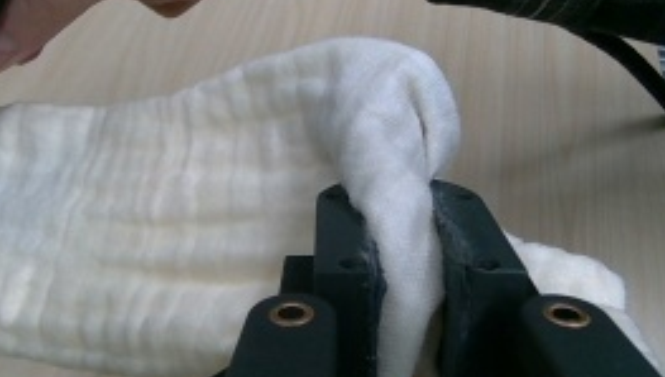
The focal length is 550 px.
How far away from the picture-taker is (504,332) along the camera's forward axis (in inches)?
3.01

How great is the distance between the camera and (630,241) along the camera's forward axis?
291 mm

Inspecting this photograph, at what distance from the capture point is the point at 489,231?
0.087m

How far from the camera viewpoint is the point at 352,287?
77 millimetres

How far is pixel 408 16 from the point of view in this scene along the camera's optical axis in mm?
405

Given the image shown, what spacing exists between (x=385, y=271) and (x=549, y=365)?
3.1 cm

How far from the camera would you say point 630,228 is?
0.972ft

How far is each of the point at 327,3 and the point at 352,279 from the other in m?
0.373

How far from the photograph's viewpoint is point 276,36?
1.302ft

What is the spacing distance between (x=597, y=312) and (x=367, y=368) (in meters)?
0.033

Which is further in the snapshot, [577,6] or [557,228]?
[557,228]

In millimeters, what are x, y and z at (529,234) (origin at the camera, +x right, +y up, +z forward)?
(107, -25, 296)

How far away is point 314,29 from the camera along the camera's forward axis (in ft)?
1.314

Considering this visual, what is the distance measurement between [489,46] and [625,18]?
0.204 m

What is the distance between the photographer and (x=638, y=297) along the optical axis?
10.75 inches

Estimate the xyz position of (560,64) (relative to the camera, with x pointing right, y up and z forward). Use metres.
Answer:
(0.156, 0.085, 0.372)

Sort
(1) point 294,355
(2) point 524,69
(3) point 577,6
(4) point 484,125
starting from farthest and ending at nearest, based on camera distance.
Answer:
1. (2) point 524,69
2. (4) point 484,125
3. (3) point 577,6
4. (1) point 294,355

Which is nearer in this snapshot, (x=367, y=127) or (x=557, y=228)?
(x=367, y=127)

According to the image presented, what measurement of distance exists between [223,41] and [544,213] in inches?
9.73

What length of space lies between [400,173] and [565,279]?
0.034 m

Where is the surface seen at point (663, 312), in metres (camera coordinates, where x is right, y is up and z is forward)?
(0.165, -0.062, 0.268)

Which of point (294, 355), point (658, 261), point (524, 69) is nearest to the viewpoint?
point (294, 355)

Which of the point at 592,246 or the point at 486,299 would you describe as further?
the point at 592,246
